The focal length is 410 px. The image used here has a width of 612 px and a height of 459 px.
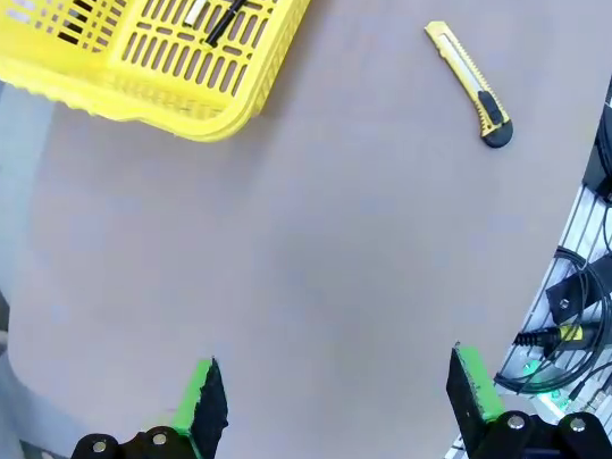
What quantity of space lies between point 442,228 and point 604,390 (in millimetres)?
429

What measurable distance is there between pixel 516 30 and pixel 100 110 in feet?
1.343

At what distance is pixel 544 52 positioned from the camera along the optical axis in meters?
0.371

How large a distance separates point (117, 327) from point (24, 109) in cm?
140.5

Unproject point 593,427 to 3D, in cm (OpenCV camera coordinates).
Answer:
(7.4, 5.1, 7.8)

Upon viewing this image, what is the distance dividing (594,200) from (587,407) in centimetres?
33.2

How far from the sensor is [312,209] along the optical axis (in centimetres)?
40.8

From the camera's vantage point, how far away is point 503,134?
377 millimetres

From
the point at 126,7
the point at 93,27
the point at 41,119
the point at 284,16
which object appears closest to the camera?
the point at 284,16

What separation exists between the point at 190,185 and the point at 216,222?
4.7 centimetres

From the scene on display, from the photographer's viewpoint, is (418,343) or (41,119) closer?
(418,343)

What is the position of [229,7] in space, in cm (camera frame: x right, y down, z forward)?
(-7.9, -22.6, 37.3)

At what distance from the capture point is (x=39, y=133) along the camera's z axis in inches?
52.45

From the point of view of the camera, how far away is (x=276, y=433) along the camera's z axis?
0.443 m

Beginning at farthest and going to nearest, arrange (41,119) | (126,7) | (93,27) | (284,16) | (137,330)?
(41,119)
(137,330)
(126,7)
(93,27)
(284,16)

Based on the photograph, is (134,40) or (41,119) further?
(41,119)

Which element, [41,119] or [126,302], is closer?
[126,302]

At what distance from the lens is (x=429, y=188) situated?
1.307 feet

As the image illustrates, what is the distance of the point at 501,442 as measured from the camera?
0.269ft

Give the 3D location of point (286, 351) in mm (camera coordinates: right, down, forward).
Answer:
(-21, 131, 429)

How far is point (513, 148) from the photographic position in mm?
388

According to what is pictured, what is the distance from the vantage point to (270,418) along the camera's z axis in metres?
0.441

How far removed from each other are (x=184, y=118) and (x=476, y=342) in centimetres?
37.4
